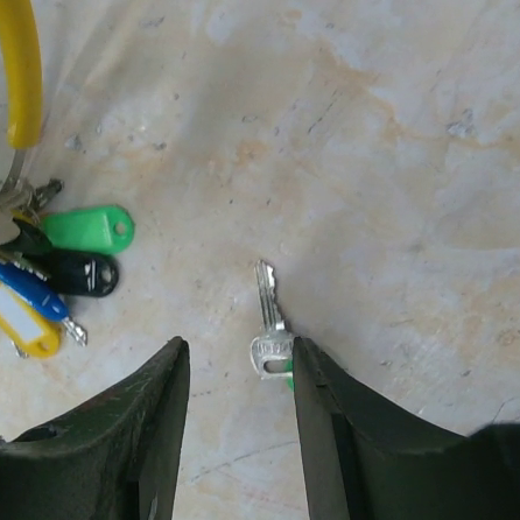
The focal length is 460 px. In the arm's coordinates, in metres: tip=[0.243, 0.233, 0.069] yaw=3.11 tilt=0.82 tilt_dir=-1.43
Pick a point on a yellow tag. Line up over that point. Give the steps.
Yellow tag: at (30, 331)
Where the gripper would land: (268, 320)
Gap right in the image ≈ -0.115 m
Gap up in the image ≈ -0.009 m
Image right, in the arm's axes = (cos(yaw), sin(yaw)) = (cos(3.11), sin(3.11)) = (-1.000, 0.032)
Image up, in the arm's axes = (-sin(yaw), cos(yaw)) = (-0.032, -1.000)
Move = gap right * image right + gap up * image up = -0.115 * (-1.000, 0.032) + (-0.009) * (-0.032, -1.000) = (0.115, 0.005) m
Goal = tip + move = (0.243, 0.233) + (0.115, 0.005) = (0.358, 0.238) m
Distance to move = sqrt(0.115^2 + 0.005^2) = 0.115 m
Already lined up (within 0.02 m)? 0.115 >= 0.02, so no
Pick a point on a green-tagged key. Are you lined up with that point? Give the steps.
Green-tagged key: at (100, 230)
Where the gripper would land: (268, 320)
Gap right in the image ≈ -0.077 m
Gap up in the image ≈ 0.040 m
Image right, in the arm's axes = (cos(yaw), sin(yaw)) = (cos(3.11), sin(3.11)) = (-1.000, 0.032)
Image up, in the arm's axes = (-sin(yaw), cos(yaw)) = (-0.032, -1.000)
Move = gap right * image right + gap up * image up = -0.077 * (-1.000, 0.032) + 0.040 * (-0.032, -1.000) = (0.076, -0.042) m
Goal = tip + move = (0.243, 0.233) + (0.076, -0.042) = (0.319, 0.191) m
Distance to move = sqrt(0.076^2 + (-0.042)^2) = 0.087 m
Lined up (within 0.02 m)? 0.087 >= 0.02, so no
